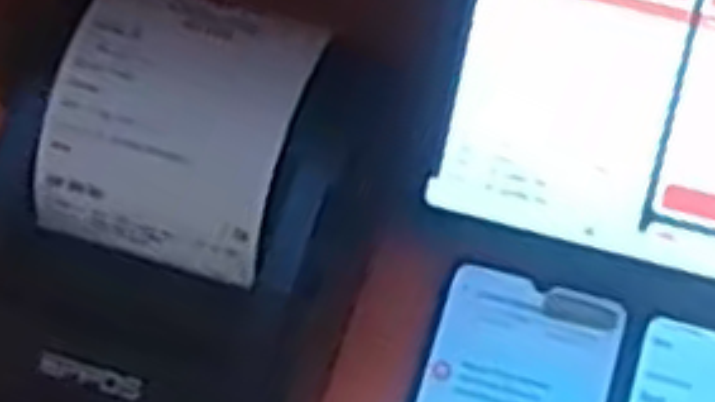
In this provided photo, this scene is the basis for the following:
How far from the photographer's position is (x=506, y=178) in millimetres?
530

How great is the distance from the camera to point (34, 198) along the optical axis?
1.662 ft

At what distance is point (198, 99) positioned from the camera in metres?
0.492

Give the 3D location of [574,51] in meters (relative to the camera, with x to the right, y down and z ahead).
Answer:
(0.077, -0.053, 0.516)

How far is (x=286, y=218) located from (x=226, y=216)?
2.1 cm

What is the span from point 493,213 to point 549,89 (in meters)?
0.050

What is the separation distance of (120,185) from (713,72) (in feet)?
0.685

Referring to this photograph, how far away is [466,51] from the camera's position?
523mm

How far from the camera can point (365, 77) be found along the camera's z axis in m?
0.514

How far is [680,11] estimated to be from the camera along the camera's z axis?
0.501 metres

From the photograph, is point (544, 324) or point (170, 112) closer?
point (170, 112)

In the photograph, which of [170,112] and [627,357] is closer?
[170,112]

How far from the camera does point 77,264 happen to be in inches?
20.22

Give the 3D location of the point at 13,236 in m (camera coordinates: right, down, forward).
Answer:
(-0.117, 0.012, 0.512)

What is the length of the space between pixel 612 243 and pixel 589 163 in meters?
0.031

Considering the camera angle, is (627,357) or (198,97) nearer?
(198,97)

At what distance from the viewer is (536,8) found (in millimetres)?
515

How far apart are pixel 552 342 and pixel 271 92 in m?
0.155

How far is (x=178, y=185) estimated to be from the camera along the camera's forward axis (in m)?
0.496

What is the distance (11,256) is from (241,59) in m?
0.105

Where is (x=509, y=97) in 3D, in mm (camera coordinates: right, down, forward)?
(55, -37, 524)
